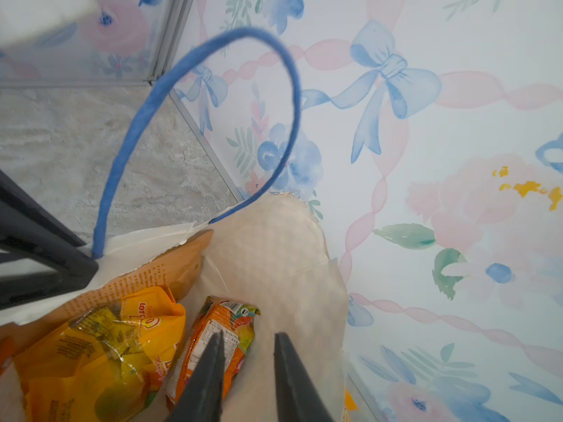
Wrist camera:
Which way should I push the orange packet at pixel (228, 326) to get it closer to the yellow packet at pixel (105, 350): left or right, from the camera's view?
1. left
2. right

1. left

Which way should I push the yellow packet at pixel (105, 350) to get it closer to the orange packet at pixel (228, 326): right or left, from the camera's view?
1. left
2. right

2. right

